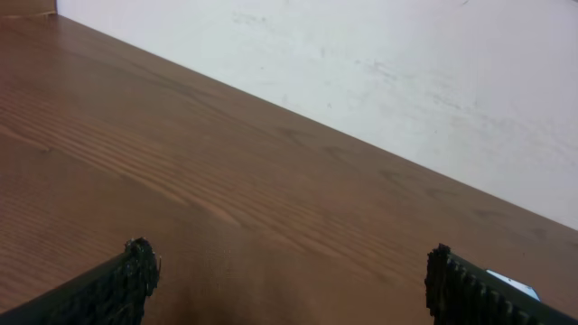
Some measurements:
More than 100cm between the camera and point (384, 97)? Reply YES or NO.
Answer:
NO
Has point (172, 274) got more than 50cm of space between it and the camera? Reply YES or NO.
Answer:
NO
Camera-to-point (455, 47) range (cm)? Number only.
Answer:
50.5
